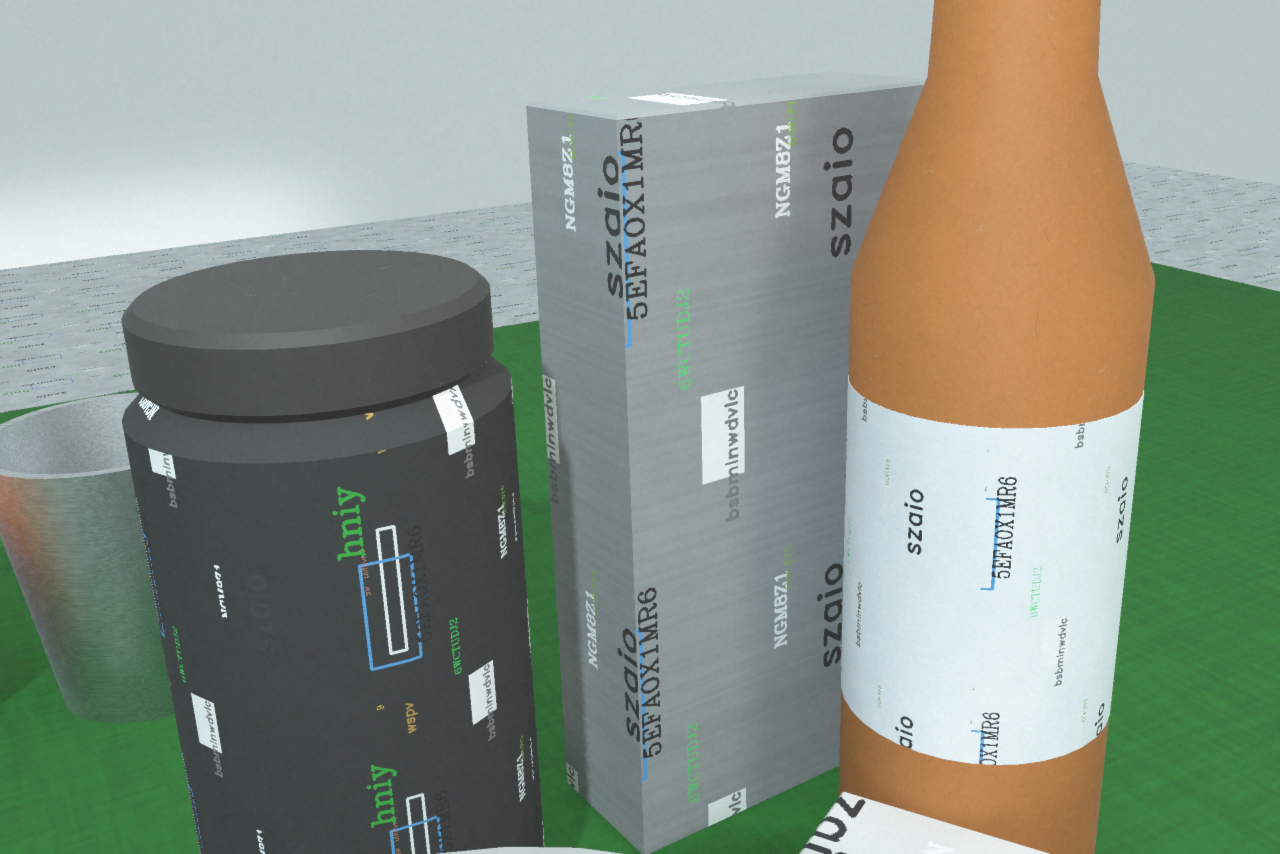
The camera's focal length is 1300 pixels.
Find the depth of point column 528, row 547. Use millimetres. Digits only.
473
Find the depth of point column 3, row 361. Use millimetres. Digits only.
3264
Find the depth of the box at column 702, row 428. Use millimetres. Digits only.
283
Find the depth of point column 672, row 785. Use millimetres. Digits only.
308
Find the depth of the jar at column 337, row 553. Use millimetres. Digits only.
214
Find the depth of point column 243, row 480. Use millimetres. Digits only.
208
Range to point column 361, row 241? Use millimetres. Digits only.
4498
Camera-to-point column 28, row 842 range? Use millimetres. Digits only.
323
